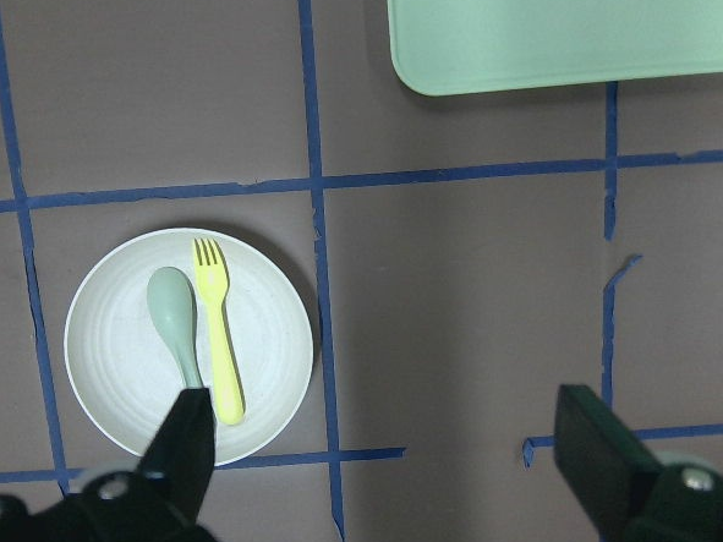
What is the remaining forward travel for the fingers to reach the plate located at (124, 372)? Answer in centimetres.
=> Roughly 31.0 cm
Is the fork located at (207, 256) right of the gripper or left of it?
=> Left
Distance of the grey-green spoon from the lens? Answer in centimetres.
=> Roughly 47.9 cm
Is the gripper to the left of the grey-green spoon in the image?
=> No
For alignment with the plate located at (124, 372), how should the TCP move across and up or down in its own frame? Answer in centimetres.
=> Left: 20.6 cm, then down: 12.2 cm
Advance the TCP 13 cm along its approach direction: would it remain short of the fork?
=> Yes
